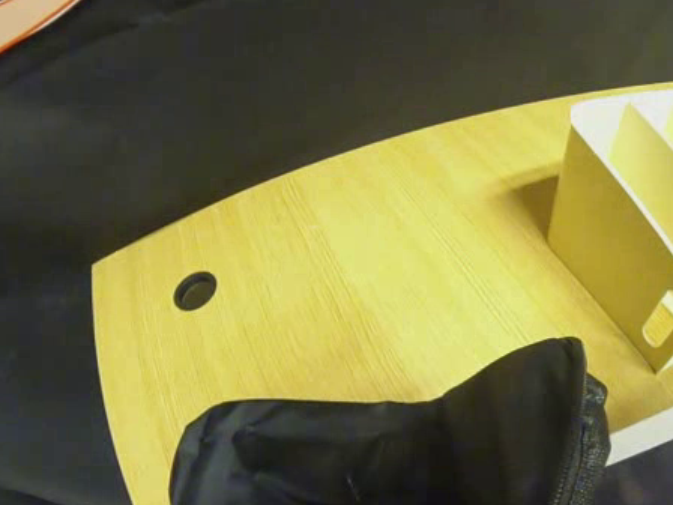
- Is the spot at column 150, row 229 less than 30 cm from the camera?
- No.
